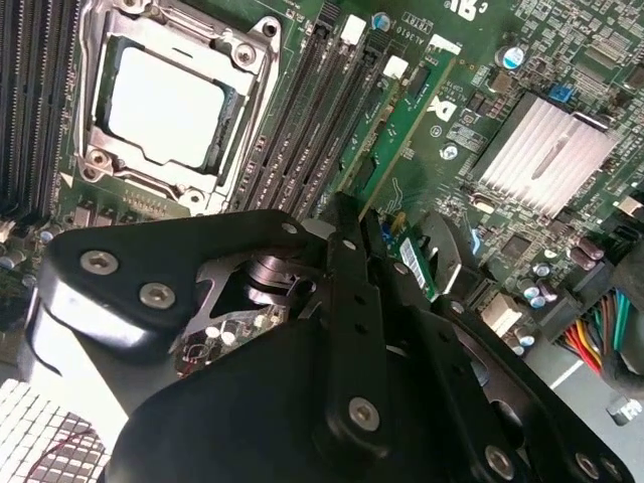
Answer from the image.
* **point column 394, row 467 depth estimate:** 6.5cm
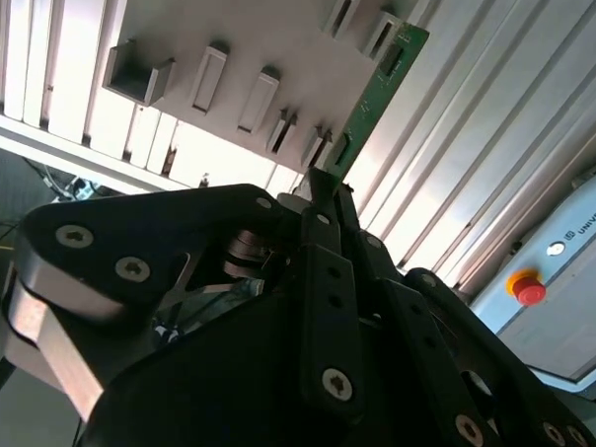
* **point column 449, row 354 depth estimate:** 8.6cm
